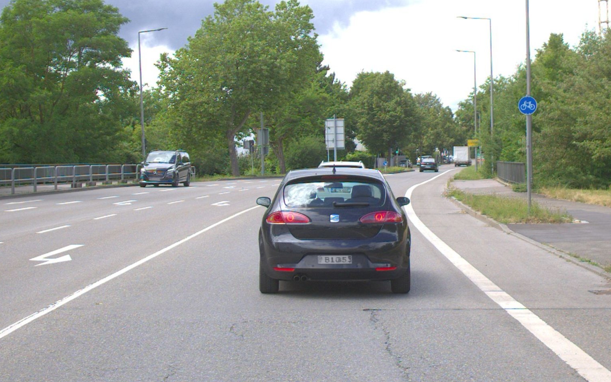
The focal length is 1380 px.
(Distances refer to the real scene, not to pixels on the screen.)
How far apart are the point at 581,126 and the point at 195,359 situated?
1684 inches

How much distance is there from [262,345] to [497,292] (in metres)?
5.49

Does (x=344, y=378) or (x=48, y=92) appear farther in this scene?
(x=48, y=92)

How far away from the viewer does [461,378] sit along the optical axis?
386 inches

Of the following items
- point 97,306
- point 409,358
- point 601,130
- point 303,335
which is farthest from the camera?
point 601,130

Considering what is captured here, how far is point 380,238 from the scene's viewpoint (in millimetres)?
14670

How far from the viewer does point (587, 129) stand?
46.1 m

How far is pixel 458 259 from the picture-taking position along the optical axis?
21472 mm

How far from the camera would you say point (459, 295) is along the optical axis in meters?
15.9

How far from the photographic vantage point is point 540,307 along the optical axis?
14676 millimetres

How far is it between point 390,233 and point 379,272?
42 cm

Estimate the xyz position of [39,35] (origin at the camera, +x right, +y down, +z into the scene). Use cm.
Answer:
(-1513, -879, 7851)

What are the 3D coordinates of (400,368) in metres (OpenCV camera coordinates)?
(0.71, 1.31, 10.32)

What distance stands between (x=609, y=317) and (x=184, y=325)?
13.9ft

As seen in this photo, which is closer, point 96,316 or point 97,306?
point 96,316

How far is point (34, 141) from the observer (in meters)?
78.1

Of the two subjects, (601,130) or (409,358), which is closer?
(409,358)

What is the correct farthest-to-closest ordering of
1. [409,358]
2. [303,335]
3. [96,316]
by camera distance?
[96,316] → [303,335] → [409,358]

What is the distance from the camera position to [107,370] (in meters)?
10.1

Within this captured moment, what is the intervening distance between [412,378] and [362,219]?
5.09m

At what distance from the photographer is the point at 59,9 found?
79694 mm

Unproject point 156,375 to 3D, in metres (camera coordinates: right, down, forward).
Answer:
(-1.06, 1.31, 9.90)

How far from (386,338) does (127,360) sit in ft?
8.12
